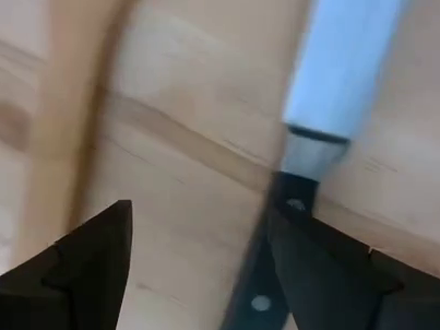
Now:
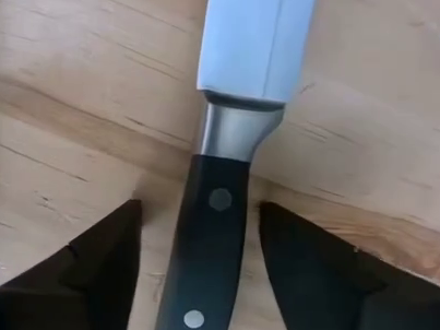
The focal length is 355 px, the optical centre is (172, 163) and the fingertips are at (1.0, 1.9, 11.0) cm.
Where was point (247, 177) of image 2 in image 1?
[315, 193]
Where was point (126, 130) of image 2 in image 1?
[222, 148]
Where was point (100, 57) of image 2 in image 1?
[208, 92]
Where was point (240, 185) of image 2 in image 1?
[310, 198]
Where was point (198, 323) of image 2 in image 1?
[264, 307]
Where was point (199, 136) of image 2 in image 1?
[279, 157]
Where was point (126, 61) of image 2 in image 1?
[227, 97]
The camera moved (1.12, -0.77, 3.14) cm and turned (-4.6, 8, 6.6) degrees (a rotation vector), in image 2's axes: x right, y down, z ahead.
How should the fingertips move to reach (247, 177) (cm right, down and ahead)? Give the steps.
Same point in image 1: (315, 193)
Lens distortion: small
Corrected for the turn = (315, 193) rotated by (4.6, -8, -6.6) degrees = (261, 151)
Parallax in y = 151 - 177 = -26 px
Pixels from centre = 151 - 163 = -12 px
Depth = (focal length * move down - pixels from centre * move ahead) / parallax = (355 * (-0.77) - (-12) * 3.14) / (-26) = (-273.35 - (-37.68)) / (-26) = -235.67 / (-26) = 9.1 cm
Right of the camera = (x - centre x) * depth / focal length = (247 - 172) * 9.1 / 355 = 1.9 cm
Down from the camera = (y - centre y) * depth / focal length = (177 - 163) * 9.1 / 355 = 0.4 cm
Offset = (right, down, depth) - fingertips = (1.9, 0.4, 9.1) - (1.0, 1.9, 11.0) = (0.9, -1.5, -1.9) cm
Would the fingertips close on that exact spot? no
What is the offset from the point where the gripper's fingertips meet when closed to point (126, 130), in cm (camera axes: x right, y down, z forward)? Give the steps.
Same point in image 1: (222, 148)
Lens distortion: small
Corrected for the turn = (222, 148) rotated by (4.6, -8, -6.6) degrees = (169, 117)
Parallax in x = 169 - 126 = 43 px
Pixels from centre = 169 - 172 = -3 px
Depth = (focal length * move right - pixels from centre * move ahead) / parallax = (355 * 1.12 - (-3) * 3.14) / 43 = (397.6 - (-9.42)) / 43 = 407.02 / 43 = 9.5 cm
Right of the camera = (x - centre x) * depth / focal length = (126 - 172) * 9.5 / 355 = -1.2 cm
Down from the camera = (y - centre y) * depth / focal length = (130 - 163) * 9.5 / 355 = -0.9 cm
Offset = (right, down, depth) - fingertips = (-1.2, -0.9, 9.5) - (1.0, 1.9, 11.0) = (-2.2, -2.8, -1.5) cm
Would the fingertips close on that exact spot? no
